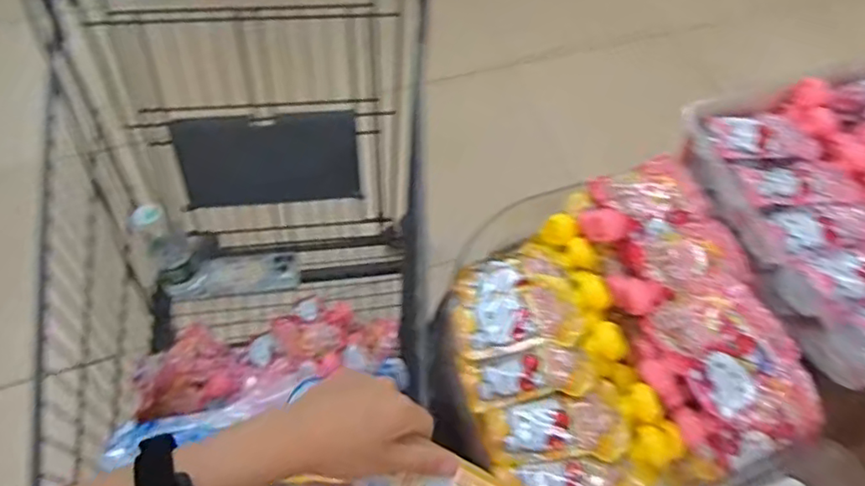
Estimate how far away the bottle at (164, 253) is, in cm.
91.7
